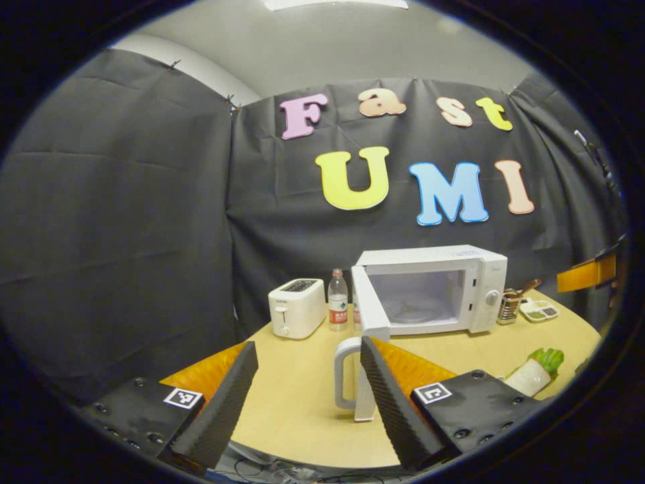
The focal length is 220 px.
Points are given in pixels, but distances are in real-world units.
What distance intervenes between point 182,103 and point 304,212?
968mm

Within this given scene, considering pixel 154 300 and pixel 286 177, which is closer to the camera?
pixel 154 300

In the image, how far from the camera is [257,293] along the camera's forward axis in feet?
3.510

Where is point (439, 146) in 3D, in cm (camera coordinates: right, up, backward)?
(57.5, 52.2, -83.1)

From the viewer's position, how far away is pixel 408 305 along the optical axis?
0.665 m

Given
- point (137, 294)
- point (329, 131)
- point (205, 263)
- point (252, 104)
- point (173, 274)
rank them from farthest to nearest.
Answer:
1. point (252, 104)
2. point (329, 131)
3. point (205, 263)
4. point (173, 274)
5. point (137, 294)

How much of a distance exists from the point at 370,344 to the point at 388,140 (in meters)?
1.049

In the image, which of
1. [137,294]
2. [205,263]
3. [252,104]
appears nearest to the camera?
[137,294]

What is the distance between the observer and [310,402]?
0.329 metres

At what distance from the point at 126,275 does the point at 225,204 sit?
0.682 m

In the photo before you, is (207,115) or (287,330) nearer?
(287,330)

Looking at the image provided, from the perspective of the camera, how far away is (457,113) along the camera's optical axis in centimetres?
79.2

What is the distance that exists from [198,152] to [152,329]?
3.097 ft

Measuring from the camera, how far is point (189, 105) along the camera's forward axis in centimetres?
77.0

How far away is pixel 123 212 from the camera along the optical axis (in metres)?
0.505

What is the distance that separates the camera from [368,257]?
0.658 m

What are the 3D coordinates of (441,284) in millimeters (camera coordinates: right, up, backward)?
(399, -158, -630)

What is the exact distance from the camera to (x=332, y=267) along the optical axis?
3.163 feet

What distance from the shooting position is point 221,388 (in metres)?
0.070

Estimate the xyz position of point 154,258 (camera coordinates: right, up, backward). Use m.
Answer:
(-0.622, -0.067, -0.619)

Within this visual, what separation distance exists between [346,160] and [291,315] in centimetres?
79.7

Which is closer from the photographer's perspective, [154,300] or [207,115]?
[154,300]

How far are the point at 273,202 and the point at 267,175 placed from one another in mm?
186
